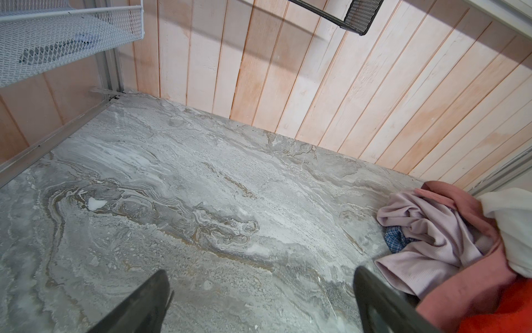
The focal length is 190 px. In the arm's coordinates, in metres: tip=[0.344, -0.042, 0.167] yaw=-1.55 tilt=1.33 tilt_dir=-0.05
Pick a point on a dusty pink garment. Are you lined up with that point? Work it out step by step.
Dusty pink garment: at (416, 268)
Going straight down, the gripper lands: below the picture
Gap right in the picture ≈ 0.288 m
Gap up in the picture ≈ 0.085 m
Picture right, in the arm's axes = (cos(yaw), sin(yaw)) = (cos(-1.55), sin(-1.55)) = (0.021, -1.000)
Picture up, in the arm's axes = (-sin(yaw), cos(yaw)) = (1.000, 0.021)
Move = gap right · picture right + gap up · picture up = 0.288 · (0.021, -1.000) + 0.085 · (1.000, 0.021) = (0.091, -0.286) m
Goal = tip + move = (0.344, -0.042) + (0.091, -0.286) = (0.435, -0.328) m
Distance to move = √(0.091² + (-0.286)²) = 0.300 m
Lined up (within 0.02 m)? 0.300 ≥ 0.02, so no
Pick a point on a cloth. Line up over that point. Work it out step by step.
Cloth: at (468, 295)
Going straight down, the gripper lands: below the picture
Gap right in the picture ≈ 0.324 m
Gap up in the picture ≈ 0.048 m
Picture right, in the arm's axes = (cos(yaw), sin(yaw)) = (cos(-1.55), sin(-1.55)) = (0.021, -1.000)
Picture up, in the arm's axes = (-sin(yaw), cos(yaw)) = (1.000, 0.021)
Move = gap right · picture right + gap up · picture up = 0.324 · (0.021, -1.000) + 0.048 · (1.000, 0.021) = (0.055, -0.323) m
Goal = tip + move = (0.344, -0.042) + (0.055, -0.323) = (0.399, -0.365) m
Distance to move = √(0.055² + (-0.323)²) = 0.328 m
Lined up before moving (within 0.02 m)? 0.328 ≥ 0.02, so no
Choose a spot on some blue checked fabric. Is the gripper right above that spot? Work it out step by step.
Blue checked fabric: at (396, 241)
Going straight down, the gripper lands: below the picture
Gap right in the picture ≈ 0.318 m
Gap up in the picture ≈ 0.148 m
Picture right, in the arm's axes = (cos(yaw), sin(yaw)) = (cos(-1.55), sin(-1.55)) = (0.021, -1.000)
Picture up, in the arm's axes = (-sin(yaw), cos(yaw)) = (1.000, 0.021)
Move = gap right · picture right + gap up · picture up = 0.318 · (0.021, -1.000) + 0.148 · (1.000, 0.021) = (0.155, -0.315) m
Goal = tip + move = (0.344, -0.042) + (0.155, -0.315) = (0.499, -0.357) m
Distance to move = √(0.155² + (-0.315)²) = 0.351 m
Lined up (within 0.02 m)? 0.351 ≥ 0.02, so no
